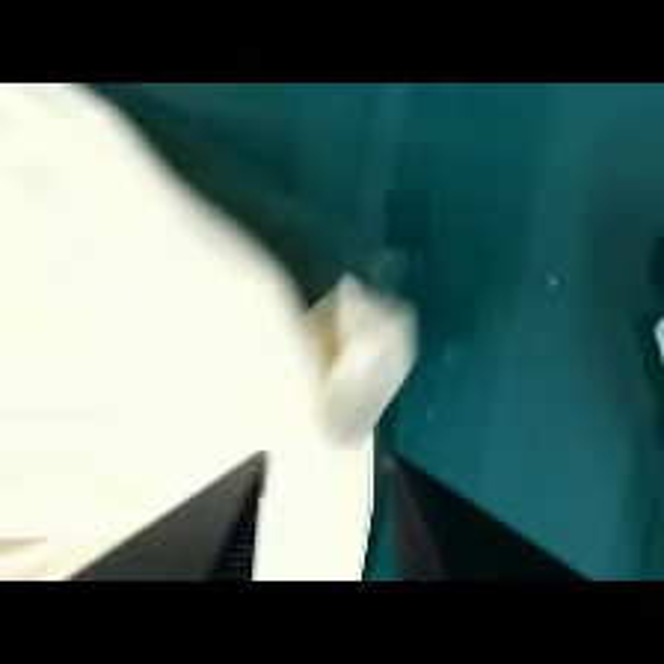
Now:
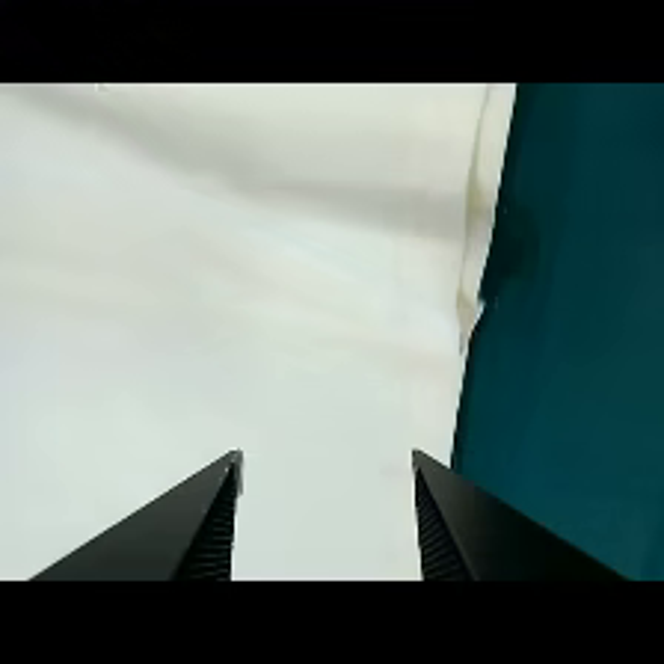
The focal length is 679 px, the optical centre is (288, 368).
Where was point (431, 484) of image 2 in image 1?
on the gripper
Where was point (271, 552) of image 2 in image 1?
out of view
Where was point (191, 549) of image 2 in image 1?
on the gripper
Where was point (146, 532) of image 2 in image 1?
on the gripper
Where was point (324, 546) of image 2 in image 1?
out of view
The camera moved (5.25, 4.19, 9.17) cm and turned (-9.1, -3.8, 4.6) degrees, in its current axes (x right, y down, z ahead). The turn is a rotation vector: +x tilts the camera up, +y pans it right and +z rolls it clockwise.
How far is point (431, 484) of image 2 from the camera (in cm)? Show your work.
In image 1: it moves with the camera, so can't triangulate
Depth by eye ≈ 14.3 cm
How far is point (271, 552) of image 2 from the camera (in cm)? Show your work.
In image 1: out of view, so can't triangulate
Depth by eye ≈ 33.4 cm
